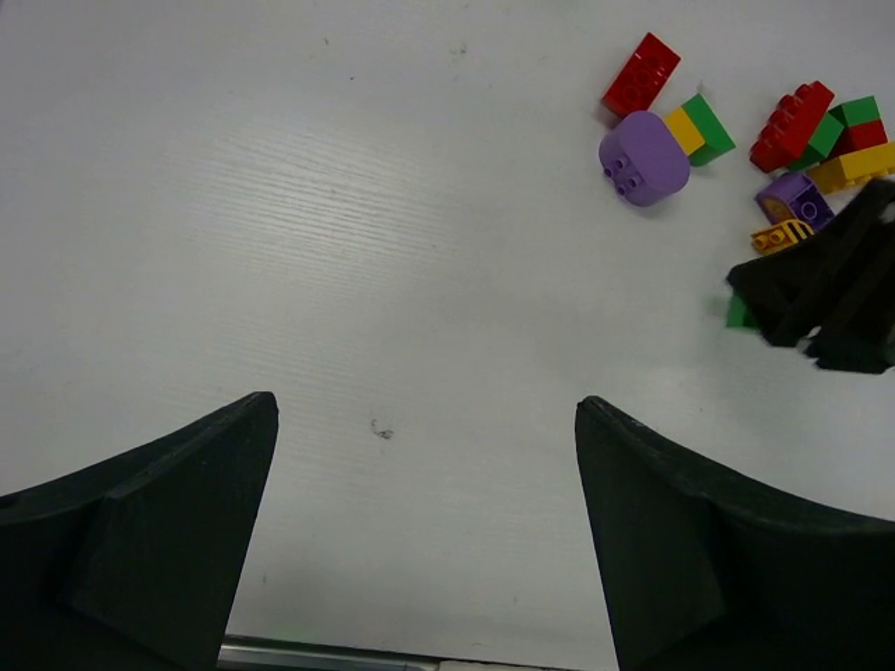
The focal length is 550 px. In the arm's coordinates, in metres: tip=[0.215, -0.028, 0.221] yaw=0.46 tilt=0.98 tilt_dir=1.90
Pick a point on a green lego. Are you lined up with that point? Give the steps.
Green lego: pixel (719, 143)
Where the gripper would land if it went straight down: (369, 397)
Gap right in the image ≈ 0.240 m
Gap up in the image ≈ 0.180 m
Image right, in the arm's axes = (cos(yaw), sin(yaw)) = (cos(0.46), sin(0.46)) = (0.896, 0.444)
Image up, in the arm's axes = (-sin(yaw), cos(yaw)) = (-0.444, 0.896)
Move = gap right × image right + gap up × image up = 0.240 × (0.896, 0.444) + 0.180 × (-0.444, 0.896) = (0.135, 0.268) m
Goal = tip + move = (0.215, -0.028) + (0.135, 0.268) = (0.350, 0.240) m
Distance to move = √(0.135² + 0.268²) = 0.300 m
Lined up (within 0.02 m)? 0.300 ≥ 0.02, so no
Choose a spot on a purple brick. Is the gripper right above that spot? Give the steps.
Purple brick: pixel (645, 161)
Where the gripper would land if it went straight down: (369, 397)
Gap right in the image ≈ 0.181 m
Gap up in the image ≈ 0.161 m
Image right, in the arm's axes = (cos(yaw), sin(yaw)) = (cos(0.46), sin(0.46)) = (0.896, 0.444)
Image up, in the arm's axes = (-sin(yaw), cos(yaw)) = (-0.444, 0.896)
Move = gap right × image right + gap up × image up = 0.181 × (0.896, 0.444) + 0.161 × (-0.444, 0.896) = (0.091, 0.225) m
Goal = tip + move = (0.215, -0.028) + (0.091, 0.225) = (0.306, 0.197) m
Distance to move = √(0.091² + 0.225²) = 0.243 m
Lined up (within 0.02 m)? 0.243 ≥ 0.02, so no
